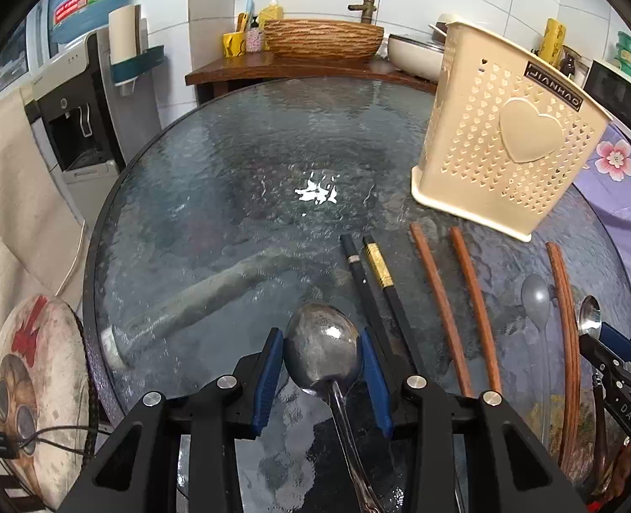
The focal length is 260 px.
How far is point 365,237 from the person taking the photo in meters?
0.17

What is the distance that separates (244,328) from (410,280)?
0.11 meters

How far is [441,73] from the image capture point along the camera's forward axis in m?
0.15

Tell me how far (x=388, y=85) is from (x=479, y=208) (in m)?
0.46

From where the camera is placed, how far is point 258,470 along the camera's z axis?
8.9cm

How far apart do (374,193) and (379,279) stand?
93 millimetres

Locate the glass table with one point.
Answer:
(240, 186)

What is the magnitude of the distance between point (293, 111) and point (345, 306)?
30.0 cm

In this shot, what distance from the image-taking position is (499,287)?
16.1 cm

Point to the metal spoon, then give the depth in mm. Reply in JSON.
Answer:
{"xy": [324, 348], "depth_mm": 107}

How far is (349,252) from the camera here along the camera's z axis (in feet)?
0.54

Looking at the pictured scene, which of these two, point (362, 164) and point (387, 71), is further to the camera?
point (387, 71)

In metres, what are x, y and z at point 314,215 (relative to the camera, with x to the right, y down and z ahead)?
(-0.001, -0.031, 0.193)

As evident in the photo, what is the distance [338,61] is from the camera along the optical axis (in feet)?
1.99

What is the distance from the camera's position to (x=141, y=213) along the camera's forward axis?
7.50 inches

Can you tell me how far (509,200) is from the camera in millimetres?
171

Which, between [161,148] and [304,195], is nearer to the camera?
[304,195]

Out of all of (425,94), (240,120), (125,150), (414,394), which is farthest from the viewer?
(125,150)

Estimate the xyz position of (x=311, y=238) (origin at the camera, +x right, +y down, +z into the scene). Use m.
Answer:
(-0.003, -0.013, 0.179)
